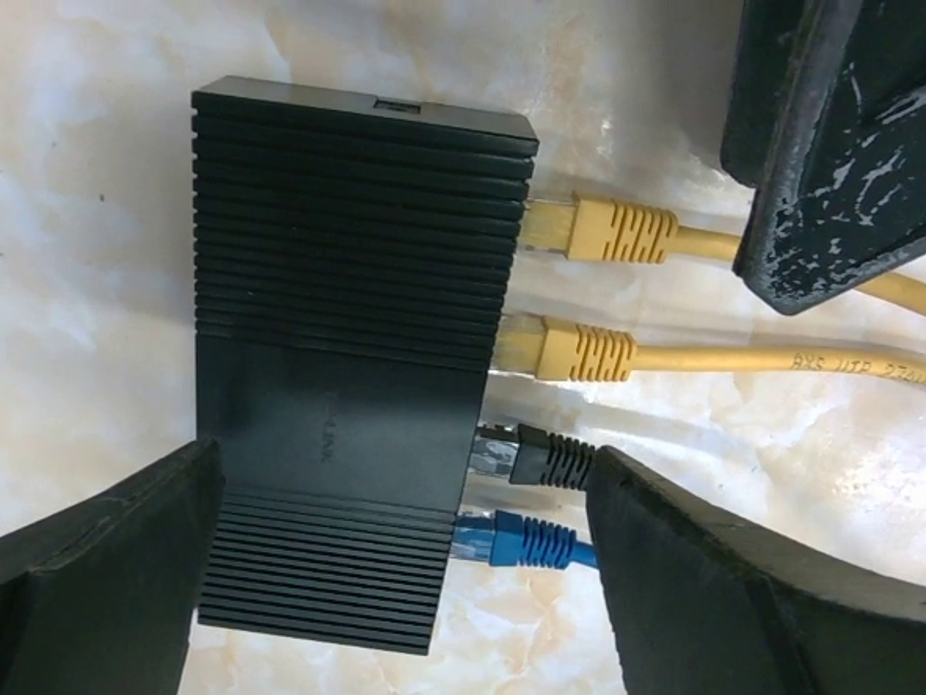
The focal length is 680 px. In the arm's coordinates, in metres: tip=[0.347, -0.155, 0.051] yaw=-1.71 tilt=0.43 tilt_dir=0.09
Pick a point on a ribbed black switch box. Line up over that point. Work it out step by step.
Ribbed black switch box: pixel (360, 200)
Spot straight below the gripper: (401, 444)
Offset right in the image ≈ -0.008 m
Offset up in the image ≈ 0.055 m
Image right, in the arm's axes = (cos(yaw), sin(yaw)) = (cos(-1.71), sin(-1.71)) = (-0.139, -0.990)
Image up, in the arm's axes = (-sin(yaw), cos(yaw)) = (0.990, -0.139)
Move = offset right × image right + offset up × image up = -0.008 × (-0.139, -0.990) + 0.055 × (0.990, -0.139) = (0.056, 0.000) m
Target = tip + move = (0.347, -0.155) + (0.056, 0.000) = (0.403, -0.155) m
Distance to move = √(0.056² + 0.000²) = 0.056 m
Lined up before the move (within 0.02 m)? 0.056 ≥ 0.02, so no
